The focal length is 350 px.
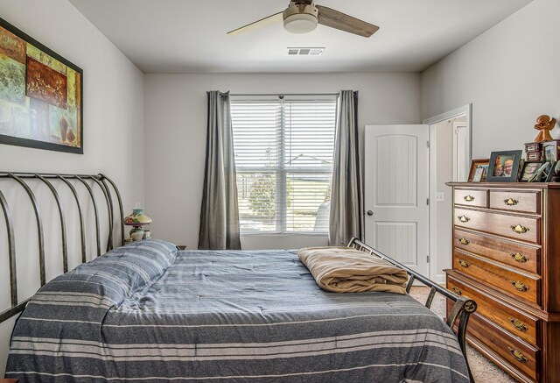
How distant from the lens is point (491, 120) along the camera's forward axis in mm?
3195

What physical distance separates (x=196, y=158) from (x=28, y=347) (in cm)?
312

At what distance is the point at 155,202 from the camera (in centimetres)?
451

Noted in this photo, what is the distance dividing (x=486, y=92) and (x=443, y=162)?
1.51 meters

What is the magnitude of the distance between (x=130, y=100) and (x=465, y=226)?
3.67m

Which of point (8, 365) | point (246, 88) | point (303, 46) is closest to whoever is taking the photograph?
point (8, 365)

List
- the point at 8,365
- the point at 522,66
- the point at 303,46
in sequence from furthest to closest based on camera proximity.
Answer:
the point at 303,46
the point at 522,66
the point at 8,365

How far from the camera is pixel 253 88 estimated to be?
452 centimetres

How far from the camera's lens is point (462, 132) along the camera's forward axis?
15.3 ft

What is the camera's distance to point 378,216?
175 inches

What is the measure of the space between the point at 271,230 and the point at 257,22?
2.74 meters

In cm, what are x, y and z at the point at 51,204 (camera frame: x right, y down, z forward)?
(-159, 9, 245)

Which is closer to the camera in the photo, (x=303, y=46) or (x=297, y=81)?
(x=303, y=46)

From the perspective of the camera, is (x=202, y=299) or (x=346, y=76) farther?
(x=346, y=76)

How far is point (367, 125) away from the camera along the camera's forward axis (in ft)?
14.6

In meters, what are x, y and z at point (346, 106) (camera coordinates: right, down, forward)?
(0.83, -1.07, 4.43)

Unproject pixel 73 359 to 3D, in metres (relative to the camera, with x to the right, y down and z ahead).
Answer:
(-0.93, 0.76, 1.59)

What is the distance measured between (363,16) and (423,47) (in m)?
1.10

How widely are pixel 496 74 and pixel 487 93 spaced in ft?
0.60

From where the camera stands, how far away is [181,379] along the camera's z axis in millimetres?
1578

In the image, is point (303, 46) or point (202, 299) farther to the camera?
point (303, 46)

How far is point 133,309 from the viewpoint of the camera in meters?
1.74

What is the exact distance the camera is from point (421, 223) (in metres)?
4.41
